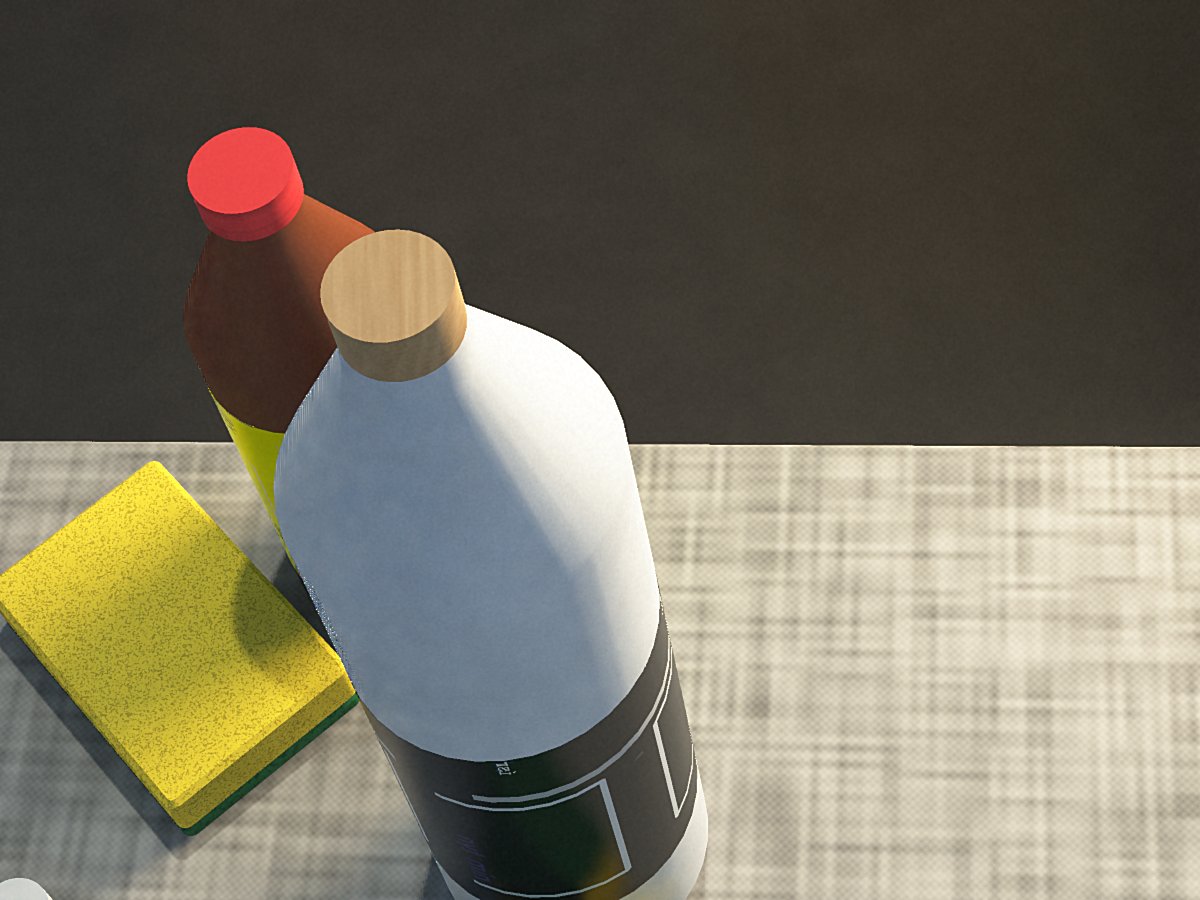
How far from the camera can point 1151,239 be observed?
6.069ft

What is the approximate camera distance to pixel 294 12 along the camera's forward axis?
2.069 metres

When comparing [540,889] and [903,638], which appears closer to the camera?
[540,889]

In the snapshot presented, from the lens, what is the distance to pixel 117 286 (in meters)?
1.944

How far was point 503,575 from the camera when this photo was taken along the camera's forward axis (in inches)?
23.04

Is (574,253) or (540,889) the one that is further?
(574,253)

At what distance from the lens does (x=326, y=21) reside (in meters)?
2.060

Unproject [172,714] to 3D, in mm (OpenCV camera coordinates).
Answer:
(-140, 87, 821)

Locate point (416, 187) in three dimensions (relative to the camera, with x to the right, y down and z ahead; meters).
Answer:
(-0.144, -0.206, 1.959)

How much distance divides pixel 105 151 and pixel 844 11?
1.984 feet

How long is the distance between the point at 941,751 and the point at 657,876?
0.361ft

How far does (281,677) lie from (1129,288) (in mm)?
1138

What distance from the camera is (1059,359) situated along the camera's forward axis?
1.806m

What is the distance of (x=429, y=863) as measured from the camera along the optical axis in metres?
0.811

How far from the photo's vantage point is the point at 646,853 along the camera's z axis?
741mm

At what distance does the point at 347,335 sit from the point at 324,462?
51 millimetres

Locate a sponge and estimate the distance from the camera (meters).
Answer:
[175,646], 0.834 meters

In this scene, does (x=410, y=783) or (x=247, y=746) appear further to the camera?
(x=247, y=746)
